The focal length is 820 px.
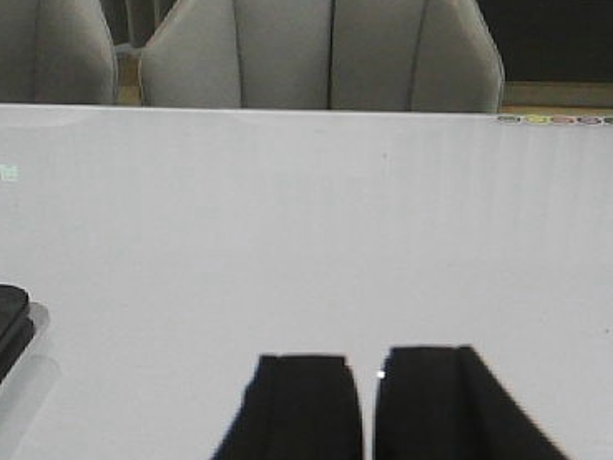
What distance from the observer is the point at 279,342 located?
48.1 centimetres

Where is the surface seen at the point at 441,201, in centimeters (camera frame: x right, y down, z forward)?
(11.0, -2.3, 66.2)

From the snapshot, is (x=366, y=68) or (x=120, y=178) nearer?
(x=120, y=178)

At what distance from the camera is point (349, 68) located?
3.759 feet

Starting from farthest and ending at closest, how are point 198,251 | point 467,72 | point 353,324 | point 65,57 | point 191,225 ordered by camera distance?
1. point 65,57
2. point 467,72
3. point 191,225
4. point 198,251
5. point 353,324

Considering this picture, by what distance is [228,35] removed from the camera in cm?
112.7

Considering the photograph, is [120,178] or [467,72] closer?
[120,178]

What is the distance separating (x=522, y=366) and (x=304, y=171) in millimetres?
318

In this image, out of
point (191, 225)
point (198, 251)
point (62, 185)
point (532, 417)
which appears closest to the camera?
point (532, 417)

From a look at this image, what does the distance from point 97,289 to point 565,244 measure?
33.0 cm

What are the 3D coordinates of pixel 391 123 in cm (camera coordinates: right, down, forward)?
(8.8, -11.1, 84.4)

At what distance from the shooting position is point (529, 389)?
43.9 cm

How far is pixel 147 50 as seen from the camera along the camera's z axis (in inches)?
42.52

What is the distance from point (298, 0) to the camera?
1.140m

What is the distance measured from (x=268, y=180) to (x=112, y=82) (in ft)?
1.479

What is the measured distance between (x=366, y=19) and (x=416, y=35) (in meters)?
0.078

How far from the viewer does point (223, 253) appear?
58.3 centimetres

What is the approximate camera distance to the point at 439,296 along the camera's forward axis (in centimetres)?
52.9

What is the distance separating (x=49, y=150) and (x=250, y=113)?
0.210 m

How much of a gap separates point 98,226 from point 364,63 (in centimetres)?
60.8

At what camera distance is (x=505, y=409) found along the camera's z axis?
4.03 inches

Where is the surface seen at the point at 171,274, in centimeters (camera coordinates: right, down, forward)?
(-9.0, 3.0, 55.6)

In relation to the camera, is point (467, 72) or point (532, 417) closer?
point (532, 417)
